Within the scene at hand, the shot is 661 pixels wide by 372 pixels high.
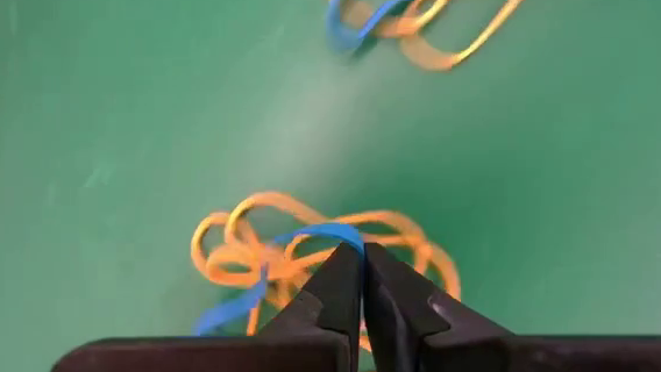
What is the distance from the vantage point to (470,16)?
0.127 meters

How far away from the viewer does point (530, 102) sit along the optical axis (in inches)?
4.96

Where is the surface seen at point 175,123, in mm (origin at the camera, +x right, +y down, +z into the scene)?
(-55, -22, 133)

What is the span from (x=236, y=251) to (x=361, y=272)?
0.199 ft

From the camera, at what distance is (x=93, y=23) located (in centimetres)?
13.5

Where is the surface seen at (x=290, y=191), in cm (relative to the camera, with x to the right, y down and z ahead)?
(-1.4, 0.2, 13.1)

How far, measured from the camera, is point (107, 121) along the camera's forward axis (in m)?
0.135

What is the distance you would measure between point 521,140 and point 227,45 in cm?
10.5

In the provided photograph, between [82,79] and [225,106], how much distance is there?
54 millimetres

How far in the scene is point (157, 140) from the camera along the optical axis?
0.134m

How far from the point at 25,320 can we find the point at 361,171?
137 mm

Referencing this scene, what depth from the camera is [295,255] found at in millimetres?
130

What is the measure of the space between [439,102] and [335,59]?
3.8 cm

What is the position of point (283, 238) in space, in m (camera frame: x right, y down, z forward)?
(-0.016, 0.019, 0.131)

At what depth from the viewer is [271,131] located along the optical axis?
13.1 centimetres

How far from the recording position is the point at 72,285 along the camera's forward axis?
136mm

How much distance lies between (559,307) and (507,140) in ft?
0.193

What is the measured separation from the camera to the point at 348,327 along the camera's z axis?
61 mm
